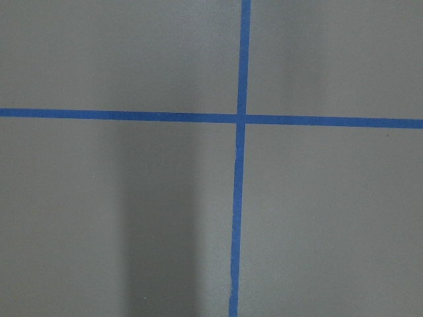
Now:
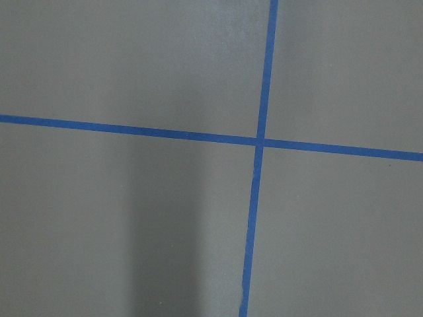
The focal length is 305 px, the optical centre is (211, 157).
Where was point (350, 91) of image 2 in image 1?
[339, 55]
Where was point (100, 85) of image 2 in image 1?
[62, 67]
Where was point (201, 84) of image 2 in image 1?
[173, 59]
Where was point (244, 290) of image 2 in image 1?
[233, 279]
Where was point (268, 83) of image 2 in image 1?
[247, 52]
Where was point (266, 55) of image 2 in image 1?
[242, 20]
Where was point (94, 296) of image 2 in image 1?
[76, 293]
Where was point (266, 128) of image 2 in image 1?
[246, 103]
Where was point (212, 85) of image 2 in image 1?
[184, 58]
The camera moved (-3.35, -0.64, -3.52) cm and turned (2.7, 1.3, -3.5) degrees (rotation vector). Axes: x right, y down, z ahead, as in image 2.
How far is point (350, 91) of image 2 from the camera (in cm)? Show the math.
Match in image 1: (339, 55)
Lens distortion: small
With the camera's turn undone = (339, 55) rotated by (-2.7, -1.3, 3.5) degrees = (335, 79)
Parallax in x = 335 - 350 = -15 px
Pixels from centre = 335 - 211 = 124 px
Depth = (focal length × move right - pixels from centre × move ahead) / parallax = (305 × (-3.35) - 124 × (-3.52)) / (-15) = (-1021.75 - (-436.48)) / (-15) = -585.27 / (-15) = 39.0 cm
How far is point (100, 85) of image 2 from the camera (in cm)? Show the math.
Match in image 1: (62, 67)
Lens distortion: small
With the camera's turn undone = (62, 67) rotated by (-2.7, -1.3, 3.5) degrees = (61, 72)
Parallax in x = 61 - 100 = -39 px
Pixels from centre = 61 - 211 = -150 px
Depth = (focal length × move right - pixels from centre × move ahead) / parallax = (305 × (-3.35) - (-150) × (-3.52)) / (-39) = (-1021.75 - 528) / (-39) = -1549.75 / (-39) = 39.7 cm
